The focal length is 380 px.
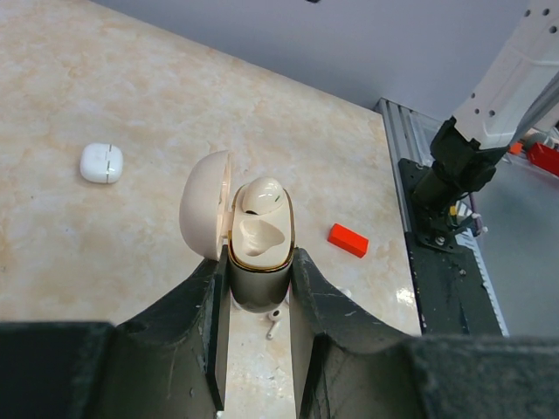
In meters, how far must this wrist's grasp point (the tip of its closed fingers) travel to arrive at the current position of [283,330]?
0.260

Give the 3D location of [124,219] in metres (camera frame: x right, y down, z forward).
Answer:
(-0.169, 0.011, 0.402)

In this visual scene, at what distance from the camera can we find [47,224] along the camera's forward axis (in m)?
0.364

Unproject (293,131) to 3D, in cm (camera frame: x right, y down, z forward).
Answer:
(2.3, -13.1, 63.7)

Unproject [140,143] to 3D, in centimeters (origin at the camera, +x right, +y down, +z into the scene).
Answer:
(-18.3, -8.7, 48.5)

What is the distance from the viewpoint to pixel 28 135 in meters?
0.426

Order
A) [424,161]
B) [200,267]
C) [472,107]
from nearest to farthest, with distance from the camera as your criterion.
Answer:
[200,267]
[472,107]
[424,161]

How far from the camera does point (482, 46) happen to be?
753mm

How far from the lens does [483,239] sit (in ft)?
2.043

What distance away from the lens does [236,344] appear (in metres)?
0.359

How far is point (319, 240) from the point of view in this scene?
0.491m

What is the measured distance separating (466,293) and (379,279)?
0.132 metres

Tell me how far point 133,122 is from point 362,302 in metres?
0.380

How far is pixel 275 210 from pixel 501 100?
0.444 metres

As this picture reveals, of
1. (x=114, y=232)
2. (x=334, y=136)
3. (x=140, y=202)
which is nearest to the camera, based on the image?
(x=114, y=232)

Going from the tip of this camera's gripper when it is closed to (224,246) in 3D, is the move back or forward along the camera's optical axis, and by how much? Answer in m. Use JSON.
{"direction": "back", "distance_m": 0.021}

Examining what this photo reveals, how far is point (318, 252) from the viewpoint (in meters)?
0.477

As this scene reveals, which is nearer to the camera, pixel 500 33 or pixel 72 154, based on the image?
pixel 72 154

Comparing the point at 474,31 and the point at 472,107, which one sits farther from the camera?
the point at 474,31

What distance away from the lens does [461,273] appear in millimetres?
542

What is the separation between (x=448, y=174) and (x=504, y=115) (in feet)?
0.356

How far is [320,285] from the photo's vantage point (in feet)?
0.335

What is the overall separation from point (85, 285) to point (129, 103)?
29.5 cm

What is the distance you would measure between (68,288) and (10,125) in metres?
0.234

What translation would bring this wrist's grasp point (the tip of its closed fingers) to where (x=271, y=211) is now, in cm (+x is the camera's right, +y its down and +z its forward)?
(0.5, -1.9, -2.1)

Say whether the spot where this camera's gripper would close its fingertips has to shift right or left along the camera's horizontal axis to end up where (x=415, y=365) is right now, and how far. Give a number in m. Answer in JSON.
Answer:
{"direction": "right", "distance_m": 0.020}

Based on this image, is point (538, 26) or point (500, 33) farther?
point (500, 33)
